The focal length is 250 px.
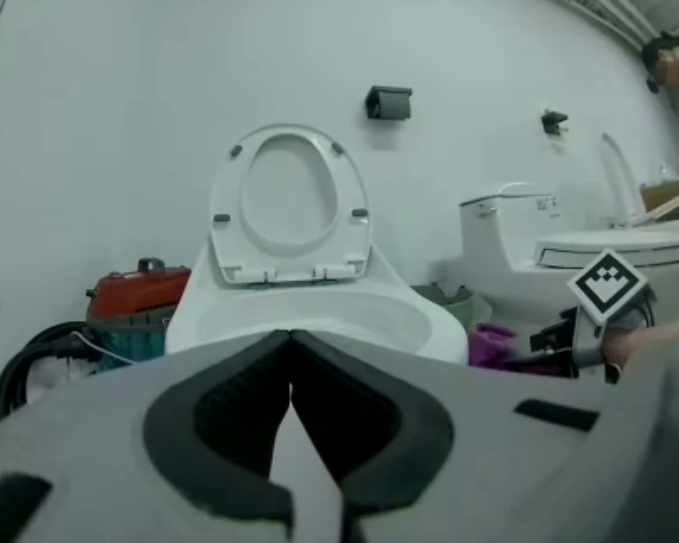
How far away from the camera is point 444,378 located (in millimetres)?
83

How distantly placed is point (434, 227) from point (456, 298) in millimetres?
314

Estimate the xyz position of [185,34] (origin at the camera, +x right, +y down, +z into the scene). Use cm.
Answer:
(-65.6, -103.8, 68.1)

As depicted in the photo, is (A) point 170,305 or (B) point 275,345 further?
(A) point 170,305

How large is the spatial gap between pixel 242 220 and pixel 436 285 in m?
0.81

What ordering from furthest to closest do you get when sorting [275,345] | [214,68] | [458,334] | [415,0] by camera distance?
[415,0]
[214,68]
[458,334]
[275,345]

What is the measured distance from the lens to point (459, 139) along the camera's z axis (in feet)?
3.45

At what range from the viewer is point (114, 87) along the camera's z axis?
53.9cm

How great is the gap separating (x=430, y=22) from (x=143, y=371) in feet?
5.48

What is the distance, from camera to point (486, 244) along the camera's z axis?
2.575 ft

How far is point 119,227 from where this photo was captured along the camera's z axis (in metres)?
0.74

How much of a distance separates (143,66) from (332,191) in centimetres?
106.7

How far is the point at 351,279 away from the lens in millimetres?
574

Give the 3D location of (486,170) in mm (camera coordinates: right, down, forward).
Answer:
(716, -441, 1103)

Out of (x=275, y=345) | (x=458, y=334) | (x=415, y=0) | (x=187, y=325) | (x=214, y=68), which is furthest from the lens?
(x=415, y=0)

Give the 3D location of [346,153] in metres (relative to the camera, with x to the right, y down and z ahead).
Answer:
(0.025, -0.299, 0.609)

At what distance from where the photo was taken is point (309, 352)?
101mm

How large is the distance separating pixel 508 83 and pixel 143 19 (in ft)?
6.38

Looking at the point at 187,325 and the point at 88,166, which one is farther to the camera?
the point at 88,166

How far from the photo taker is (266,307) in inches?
19.42

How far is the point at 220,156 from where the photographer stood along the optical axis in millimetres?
824

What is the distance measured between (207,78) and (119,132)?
1.421 feet

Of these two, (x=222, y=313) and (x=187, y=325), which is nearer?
(x=187, y=325)
